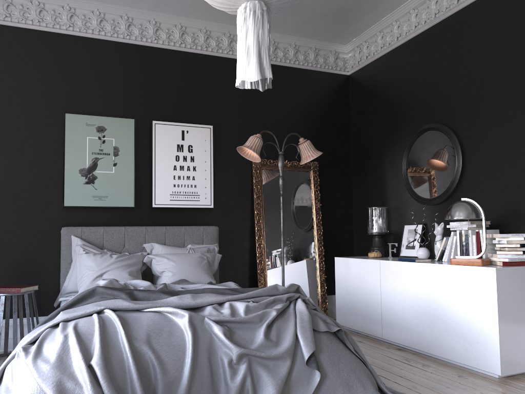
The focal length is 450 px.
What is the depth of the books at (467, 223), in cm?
439.4
